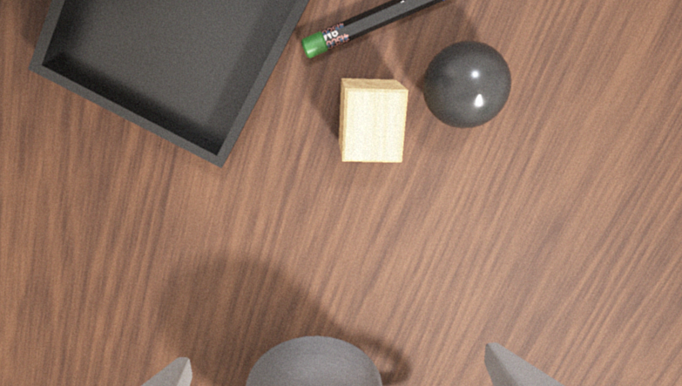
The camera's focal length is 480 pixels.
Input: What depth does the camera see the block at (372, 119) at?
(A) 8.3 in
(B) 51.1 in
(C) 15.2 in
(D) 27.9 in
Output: A
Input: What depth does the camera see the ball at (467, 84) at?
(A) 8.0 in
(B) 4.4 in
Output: A
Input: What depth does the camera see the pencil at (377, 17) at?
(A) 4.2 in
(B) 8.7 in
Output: B
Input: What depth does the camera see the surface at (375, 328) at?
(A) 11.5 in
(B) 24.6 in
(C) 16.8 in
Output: A
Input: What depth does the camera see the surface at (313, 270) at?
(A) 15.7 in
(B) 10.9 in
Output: B
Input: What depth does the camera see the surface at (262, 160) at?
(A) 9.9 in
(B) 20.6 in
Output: A
